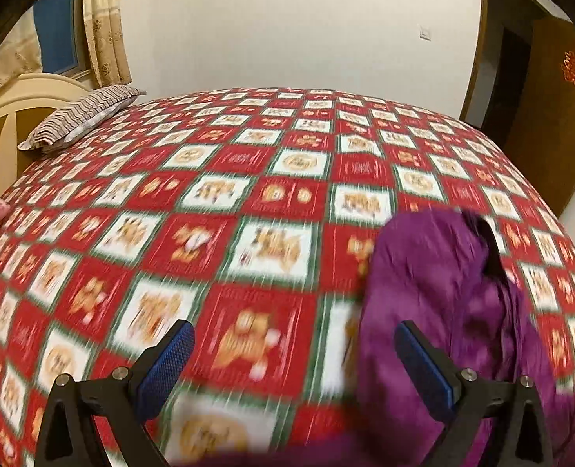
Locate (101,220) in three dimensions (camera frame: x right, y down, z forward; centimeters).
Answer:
(-30.2, -2.8, 30.6)

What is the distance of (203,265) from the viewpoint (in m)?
0.24

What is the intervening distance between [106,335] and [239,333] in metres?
0.15

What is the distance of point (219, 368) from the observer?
16.0cm

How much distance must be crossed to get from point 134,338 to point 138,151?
0.49 metres

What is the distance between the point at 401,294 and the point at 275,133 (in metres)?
0.45

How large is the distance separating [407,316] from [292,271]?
116 millimetres

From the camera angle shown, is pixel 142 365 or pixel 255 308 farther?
pixel 255 308

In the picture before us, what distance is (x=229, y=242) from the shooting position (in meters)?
0.26

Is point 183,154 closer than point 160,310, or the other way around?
point 160,310

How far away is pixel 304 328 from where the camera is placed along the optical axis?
0.608 ft

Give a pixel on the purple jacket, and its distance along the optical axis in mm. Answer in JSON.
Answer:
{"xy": [440, 295], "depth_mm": 155}

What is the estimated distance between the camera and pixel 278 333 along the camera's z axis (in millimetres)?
182

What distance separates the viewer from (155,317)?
19.6cm

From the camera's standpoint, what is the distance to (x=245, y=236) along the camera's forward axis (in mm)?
266

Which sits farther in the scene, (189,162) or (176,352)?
(189,162)

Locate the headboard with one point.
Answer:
(13,111)

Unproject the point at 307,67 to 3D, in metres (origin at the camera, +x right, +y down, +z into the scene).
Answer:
(0.128, -1.162, 1.390)

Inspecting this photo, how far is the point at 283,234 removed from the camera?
26.6 cm
